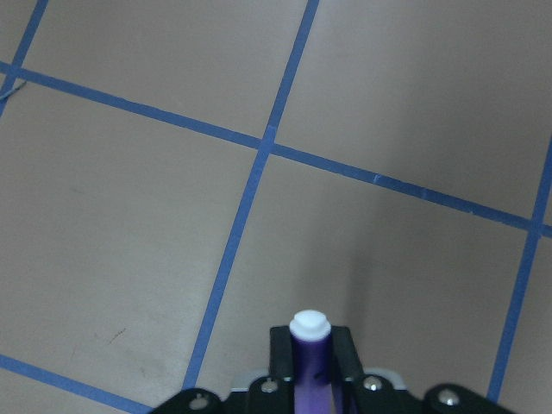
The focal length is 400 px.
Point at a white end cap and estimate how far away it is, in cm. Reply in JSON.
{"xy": [309, 327], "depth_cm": 14.5}
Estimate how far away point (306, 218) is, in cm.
34.1
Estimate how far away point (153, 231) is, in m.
0.342
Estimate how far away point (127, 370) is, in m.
0.330
